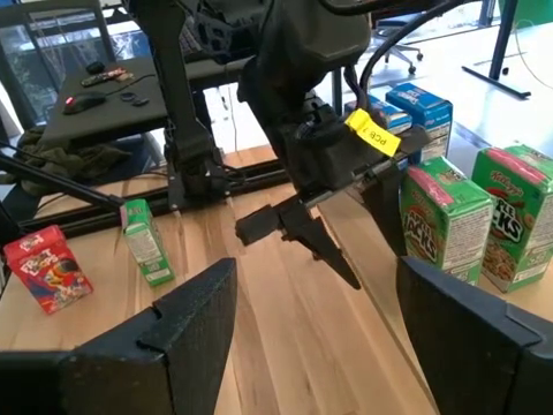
Does the TCP fall short of the green cereal box at (536, 188) after 24 cm along its heading?
no
In the left-right direction, how far is the green cereal box at (536, 188) from the fingers? I need it in cm.
18.2 cm right
